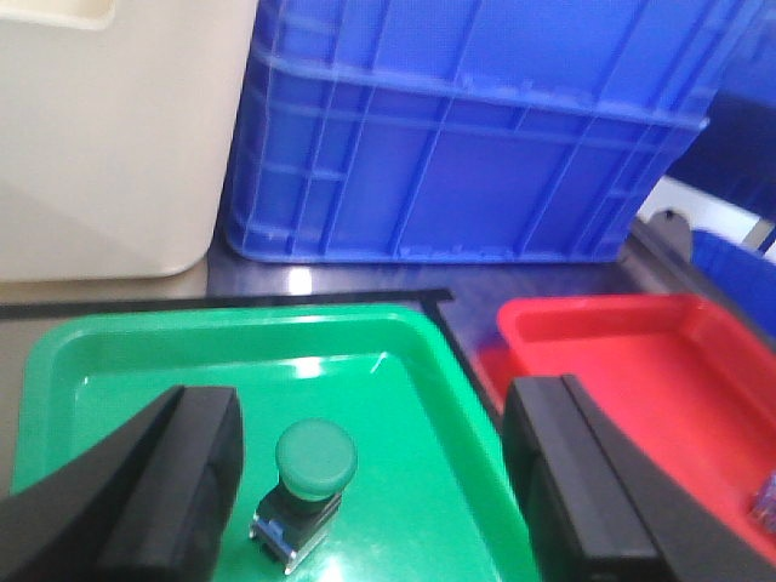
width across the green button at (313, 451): 1.4 in.
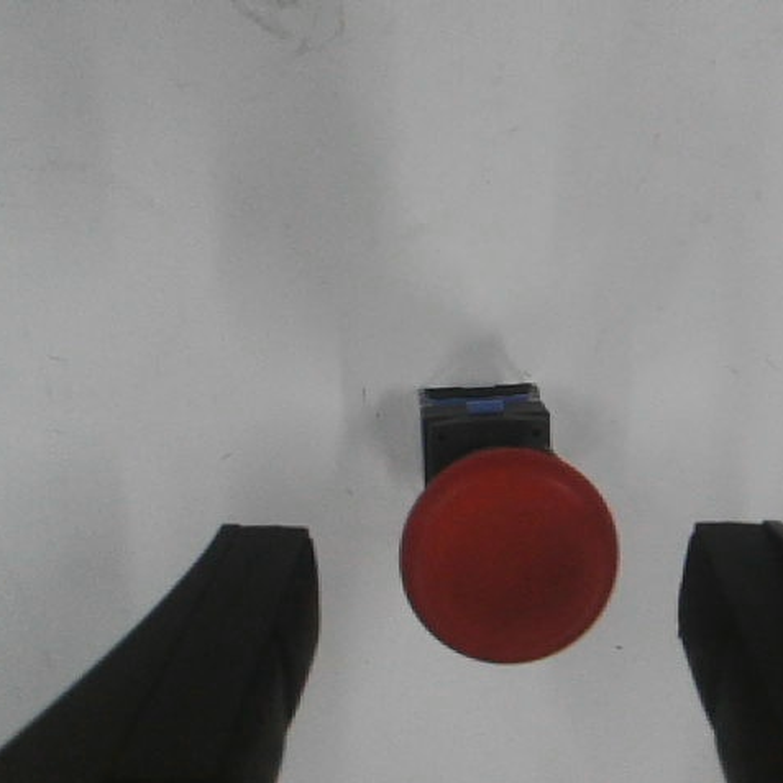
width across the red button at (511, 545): 1.5 in.
